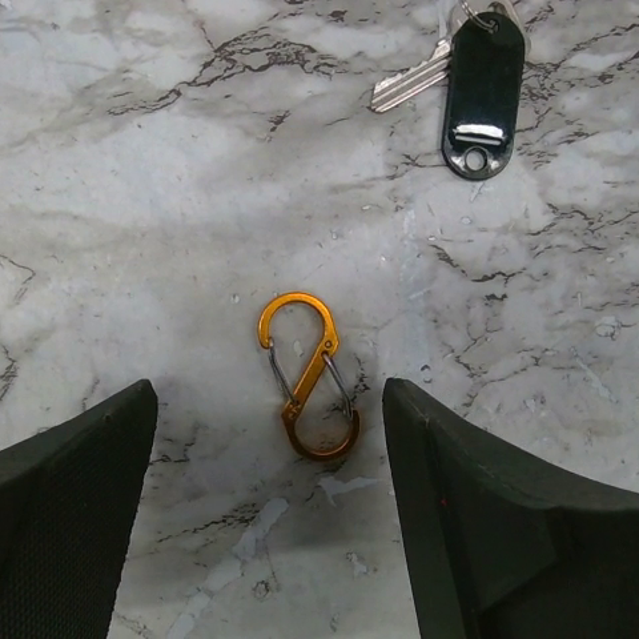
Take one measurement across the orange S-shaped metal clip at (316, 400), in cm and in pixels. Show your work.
True size ≈ 5.1 cm
Opposite edges: (286, 295), (333, 458)
Apparent size = √((333 - 286)² + (458 - 295)²) = 170 px
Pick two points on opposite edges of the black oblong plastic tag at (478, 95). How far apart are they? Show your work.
True size ≈ 2.1 cm
Opposite edges: (449, 92), (518, 100)
Apparent size = √((518 - 449)² + (100 - 92)²) = 69 px
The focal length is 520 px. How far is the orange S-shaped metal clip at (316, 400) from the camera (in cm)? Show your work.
Depth = focal length × true size / apparent size = 520 × 5.1 / 170 = 15.6 cm
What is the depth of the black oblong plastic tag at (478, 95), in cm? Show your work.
Depth = focal length × true size / apparent size = 520 × 2.1 / 69 = 15.8 cm
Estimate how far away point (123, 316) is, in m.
0.151
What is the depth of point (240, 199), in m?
0.153
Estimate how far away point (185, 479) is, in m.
0.155
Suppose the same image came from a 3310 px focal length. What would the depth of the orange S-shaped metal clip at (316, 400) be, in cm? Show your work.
Depth = focal length × true size / apparent size = 3310 × 5.1 / 170 = 99.3 cm
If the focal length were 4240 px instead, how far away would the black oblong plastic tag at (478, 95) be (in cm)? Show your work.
Depth = focal length × true size / apparent size = 4240 × 2.1 / 69 = 129.0 cm
